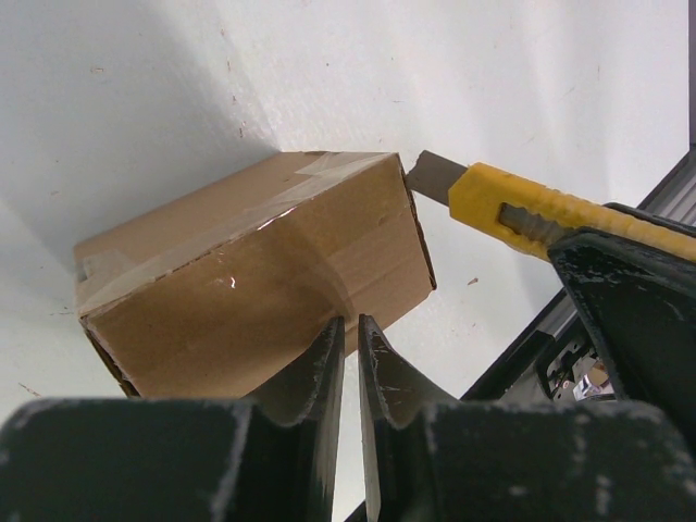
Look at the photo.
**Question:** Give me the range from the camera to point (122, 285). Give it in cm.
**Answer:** Roughly 11.9 cm.

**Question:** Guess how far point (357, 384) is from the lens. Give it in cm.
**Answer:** Roughly 30.5 cm.

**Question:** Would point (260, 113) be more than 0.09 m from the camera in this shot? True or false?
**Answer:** True.

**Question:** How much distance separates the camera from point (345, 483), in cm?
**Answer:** Roughly 32.3 cm.

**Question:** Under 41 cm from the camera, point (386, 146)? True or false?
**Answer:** True.

